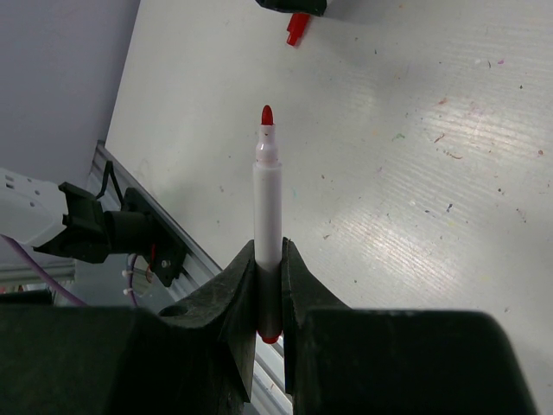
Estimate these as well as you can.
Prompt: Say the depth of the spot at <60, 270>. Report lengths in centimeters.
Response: 72.5 cm

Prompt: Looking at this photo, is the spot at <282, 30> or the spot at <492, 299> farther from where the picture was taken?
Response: the spot at <282, 30>

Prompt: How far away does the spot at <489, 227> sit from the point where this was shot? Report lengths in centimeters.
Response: 22.7 cm

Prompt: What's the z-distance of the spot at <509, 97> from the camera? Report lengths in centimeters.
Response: 22.4 cm

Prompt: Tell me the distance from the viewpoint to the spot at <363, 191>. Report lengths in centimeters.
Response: 29.2 cm

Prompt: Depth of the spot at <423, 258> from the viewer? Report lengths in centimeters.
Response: 25.5 cm

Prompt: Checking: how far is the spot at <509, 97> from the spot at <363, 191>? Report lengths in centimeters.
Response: 12.2 cm

